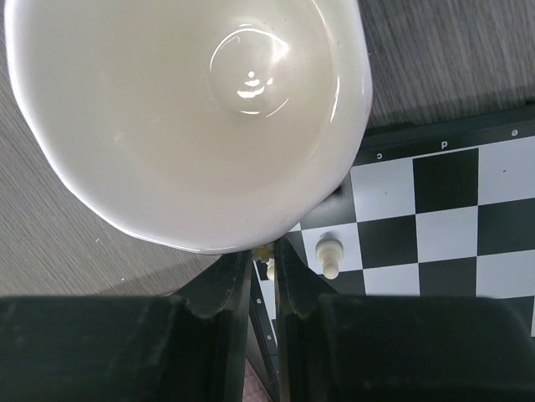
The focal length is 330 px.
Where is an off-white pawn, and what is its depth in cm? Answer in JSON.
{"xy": [329, 251], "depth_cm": 18.6}
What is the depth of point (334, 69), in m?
0.071
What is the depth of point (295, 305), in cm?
7.0
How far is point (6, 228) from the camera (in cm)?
23.5
